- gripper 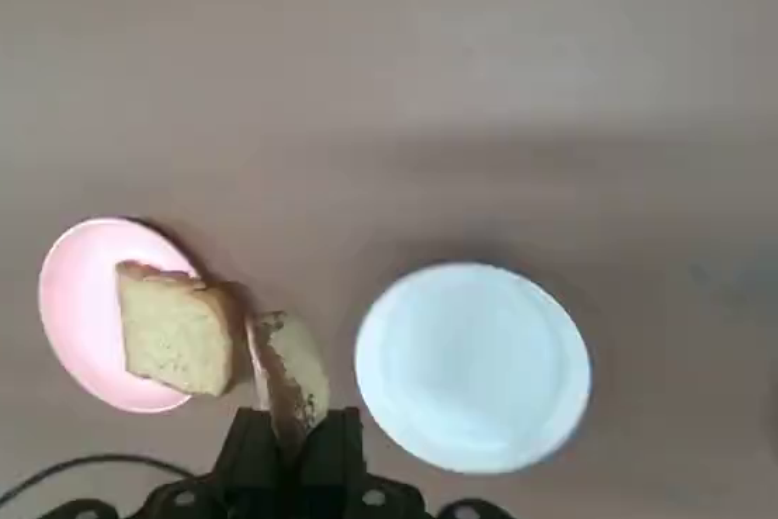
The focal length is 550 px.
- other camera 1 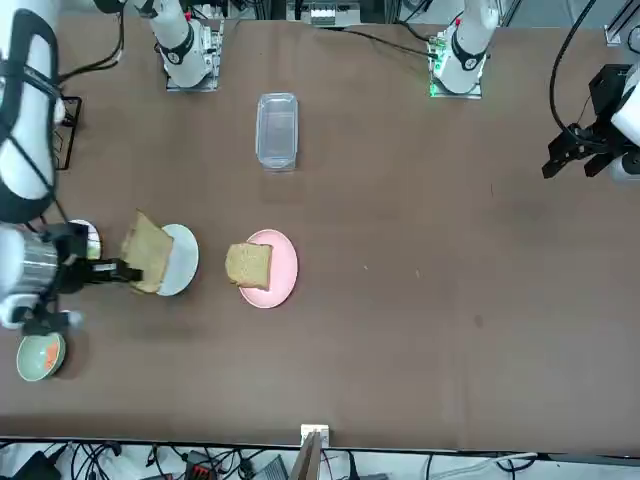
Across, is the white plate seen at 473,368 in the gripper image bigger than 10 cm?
Yes
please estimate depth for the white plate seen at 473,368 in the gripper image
~45.3 cm
